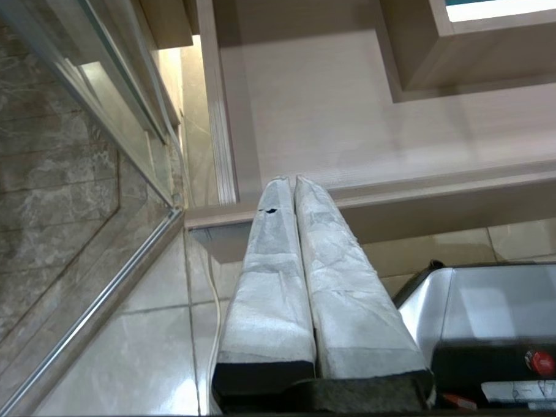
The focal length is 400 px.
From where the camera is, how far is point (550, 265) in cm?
52.3

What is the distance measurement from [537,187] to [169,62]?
2.021 ft

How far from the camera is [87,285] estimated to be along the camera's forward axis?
677mm

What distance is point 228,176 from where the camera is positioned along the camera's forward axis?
38.5 cm

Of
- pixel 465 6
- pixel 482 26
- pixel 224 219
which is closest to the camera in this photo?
pixel 224 219

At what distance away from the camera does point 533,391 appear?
48.4 centimetres

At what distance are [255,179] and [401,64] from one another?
25.9cm

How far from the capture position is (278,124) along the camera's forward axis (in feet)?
1.775

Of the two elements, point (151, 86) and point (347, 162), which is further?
point (151, 86)

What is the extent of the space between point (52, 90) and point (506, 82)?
2.672ft

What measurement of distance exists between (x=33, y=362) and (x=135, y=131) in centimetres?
43.2

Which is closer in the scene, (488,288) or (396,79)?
(488,288)

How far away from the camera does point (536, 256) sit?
76.4 cm

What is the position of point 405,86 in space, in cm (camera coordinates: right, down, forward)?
(17.3, -16.7, 55.6)

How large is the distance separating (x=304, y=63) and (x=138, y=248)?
42.0cm

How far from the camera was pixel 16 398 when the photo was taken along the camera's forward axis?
0.616 meters

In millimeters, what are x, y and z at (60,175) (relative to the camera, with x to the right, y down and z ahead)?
(-424, -64, 741)

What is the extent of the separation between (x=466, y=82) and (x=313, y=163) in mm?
251

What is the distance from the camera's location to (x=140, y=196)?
73.9cm

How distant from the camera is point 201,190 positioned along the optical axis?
2.568ft

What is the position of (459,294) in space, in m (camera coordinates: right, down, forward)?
(0.225, 0.108, 0.508)

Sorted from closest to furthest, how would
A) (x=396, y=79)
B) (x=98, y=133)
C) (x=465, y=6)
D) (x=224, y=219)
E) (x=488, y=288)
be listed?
(x=224, y=219) → (x=488, y=288) → (x=396, y=79) → (x=465, y=6) → (x=98, y=133)
